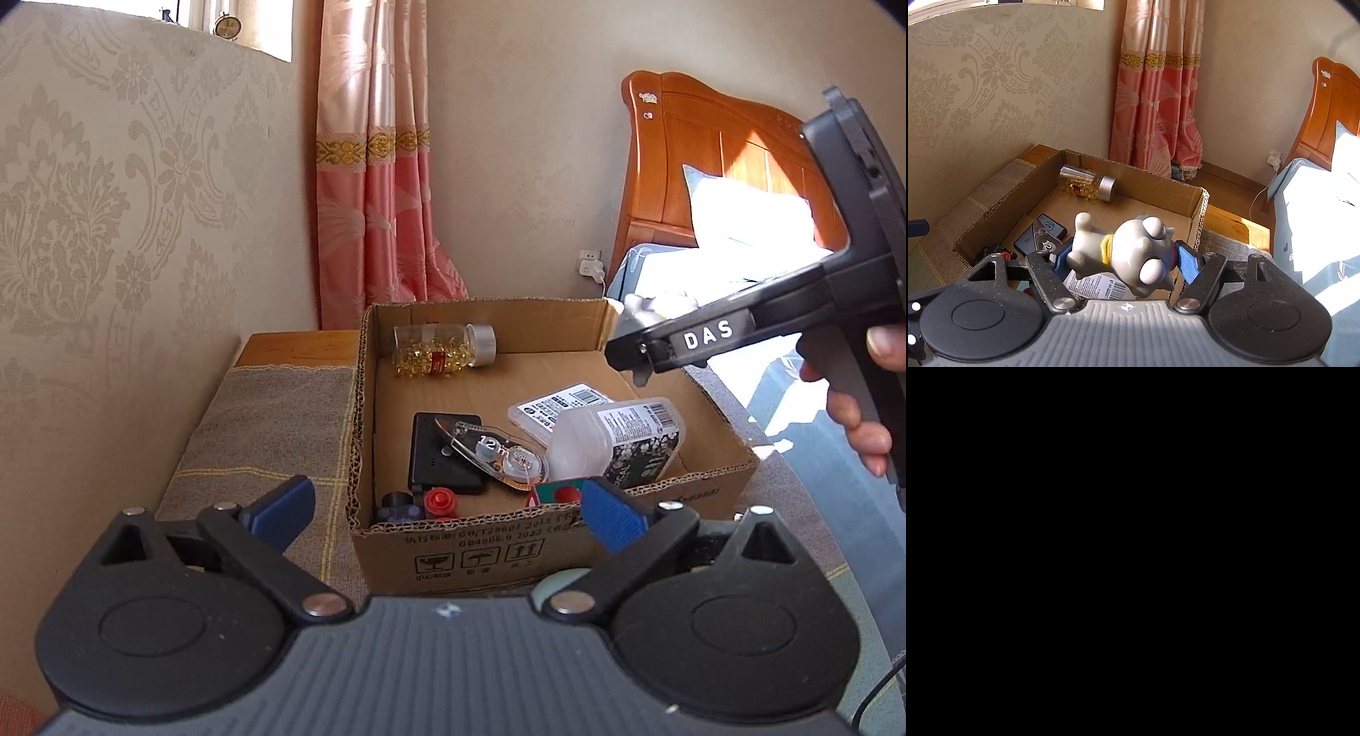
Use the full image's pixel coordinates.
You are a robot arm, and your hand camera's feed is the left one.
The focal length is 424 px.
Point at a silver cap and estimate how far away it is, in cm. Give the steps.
Position in the image: (484, 345)
Opposite edges: (480, 325), (484, 366)
Apparent size = √((484 - 480)² + (366 - 325)²) = 41 px
Real size ≈ 3.7 cm
Depth = focal length × real size / apparent size = 424 × 3.7 / 41 = 38.3 cm
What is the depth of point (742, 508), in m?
0.275
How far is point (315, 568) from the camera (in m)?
0.237
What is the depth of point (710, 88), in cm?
100.7
